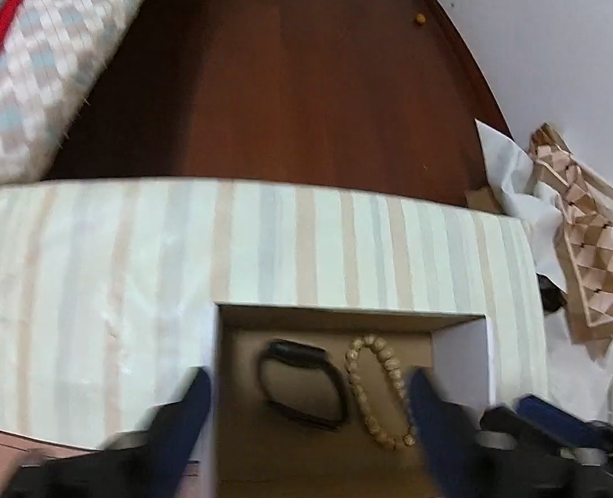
> Point to a striped pale board, then give the depth in inches.
[250, 245], 10.5 inches
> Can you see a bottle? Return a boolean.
false
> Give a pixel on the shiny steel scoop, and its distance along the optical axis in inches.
I'd need a view that shows the shiny steel scoop, and this one doesn't.
